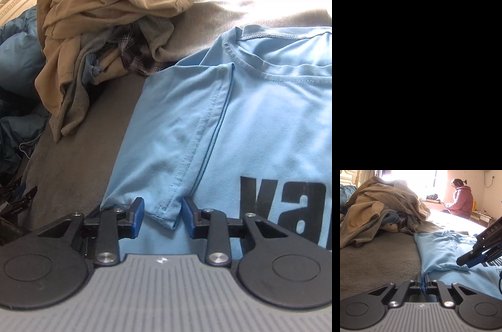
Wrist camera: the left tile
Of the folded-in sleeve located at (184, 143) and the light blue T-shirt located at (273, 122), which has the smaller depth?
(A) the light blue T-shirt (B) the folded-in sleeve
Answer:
(A)
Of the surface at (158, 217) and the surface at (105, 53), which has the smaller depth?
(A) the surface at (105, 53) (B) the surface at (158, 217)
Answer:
(B)
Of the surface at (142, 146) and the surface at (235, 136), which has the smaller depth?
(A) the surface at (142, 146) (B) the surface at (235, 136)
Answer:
(B)
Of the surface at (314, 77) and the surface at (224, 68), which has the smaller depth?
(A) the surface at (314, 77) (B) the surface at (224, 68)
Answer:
(A)
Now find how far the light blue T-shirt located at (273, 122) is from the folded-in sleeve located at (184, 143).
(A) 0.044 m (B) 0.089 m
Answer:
(B)
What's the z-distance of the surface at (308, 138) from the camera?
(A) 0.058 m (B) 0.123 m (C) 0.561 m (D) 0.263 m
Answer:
(B)
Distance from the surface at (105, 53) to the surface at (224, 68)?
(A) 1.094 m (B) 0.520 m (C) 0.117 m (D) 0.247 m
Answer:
(D)
